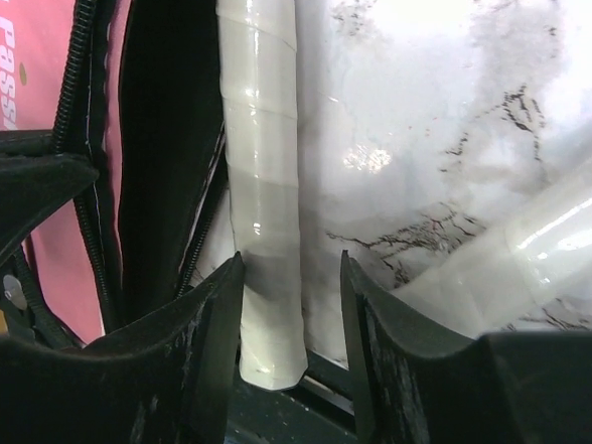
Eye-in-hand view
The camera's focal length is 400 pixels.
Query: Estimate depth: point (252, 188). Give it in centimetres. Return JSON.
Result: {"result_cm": 13.9}
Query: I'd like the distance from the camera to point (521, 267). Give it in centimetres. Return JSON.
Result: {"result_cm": 10.4}
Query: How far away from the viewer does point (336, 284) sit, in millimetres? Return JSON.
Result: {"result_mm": 165}
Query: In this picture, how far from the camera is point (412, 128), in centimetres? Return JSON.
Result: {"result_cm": 13.0}
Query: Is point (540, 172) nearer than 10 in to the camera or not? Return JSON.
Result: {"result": true}
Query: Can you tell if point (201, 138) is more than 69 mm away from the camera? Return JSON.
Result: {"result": true}
